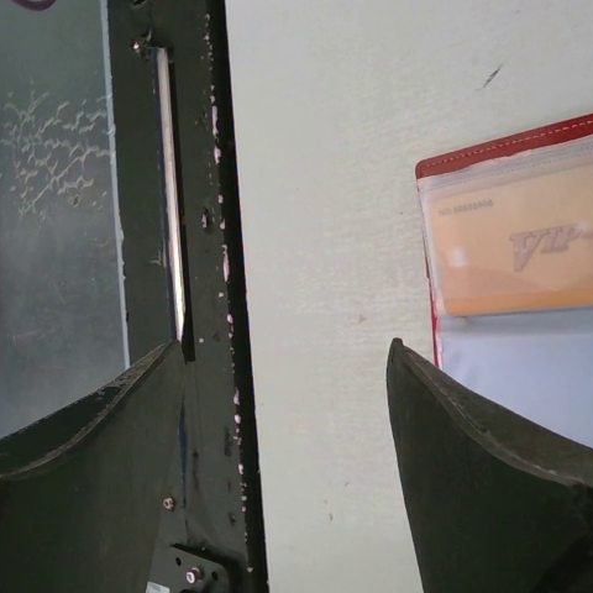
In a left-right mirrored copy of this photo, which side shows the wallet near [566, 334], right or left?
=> left
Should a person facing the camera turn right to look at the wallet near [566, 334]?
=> no
